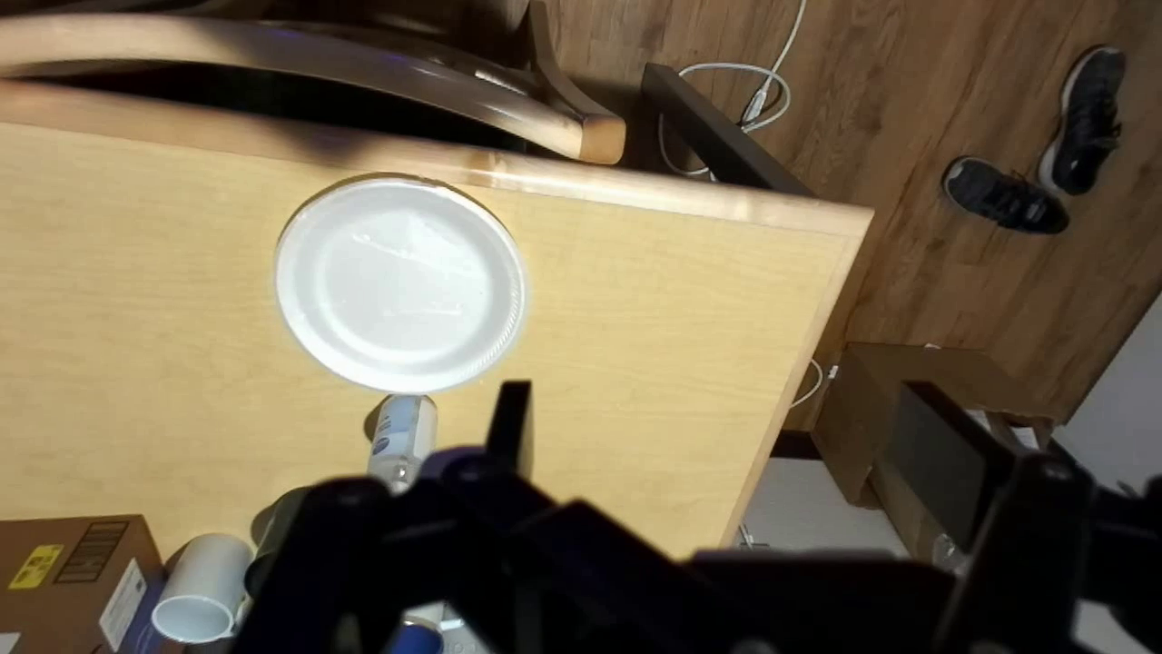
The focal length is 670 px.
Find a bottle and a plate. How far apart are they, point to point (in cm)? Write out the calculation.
Bottle: at (402, 437), depth ≈ 61.6 cm
Plate: at (399, 282), depth ≈ 60.9 cm
Gap across the image ≈ 14.2 cm
Depth gap = 61.6 - 60.9 = 0.7 cm
Distance = √(gap across the image² + depth gap²) = √(14.2² + 0.7²) = 14.2 cm
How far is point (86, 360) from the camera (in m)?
0.610
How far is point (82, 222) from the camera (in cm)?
54.5
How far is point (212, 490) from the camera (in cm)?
71.0
